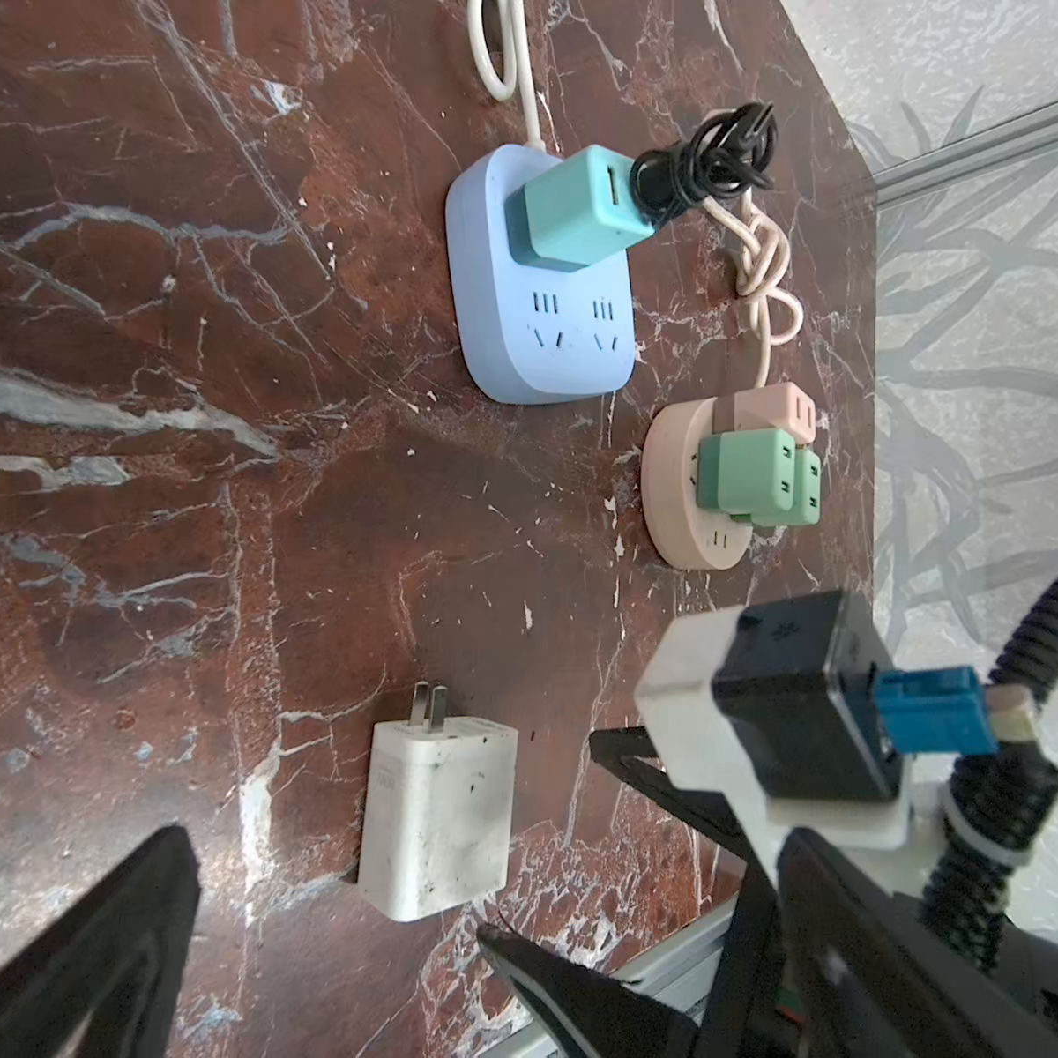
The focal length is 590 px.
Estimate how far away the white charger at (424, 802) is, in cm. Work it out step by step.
Real size ≈ 5.7 cm
Edge pixels: (367, 797), (512, 811)
Size in pixels = √((512 − 367)² + (811 − 797)²) = 146 px
Distance from the camera = focal length × real size / size in pixels = 590 × 5.7 / 146 = 23.0 cm
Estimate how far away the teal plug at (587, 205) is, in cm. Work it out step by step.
Real size ≈ 3.9 cm
Edge pixels: (526, 225), (630, 192)
Size in pixels = √((630 − 526)² + (225 − 192)²) = 109 px
Distance from the camera = focal length × real size / size in pixels = 590 × 3.9 / 109 = 21.1 cm
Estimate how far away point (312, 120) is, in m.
0.217
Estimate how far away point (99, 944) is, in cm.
6.9
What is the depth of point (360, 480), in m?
0.227
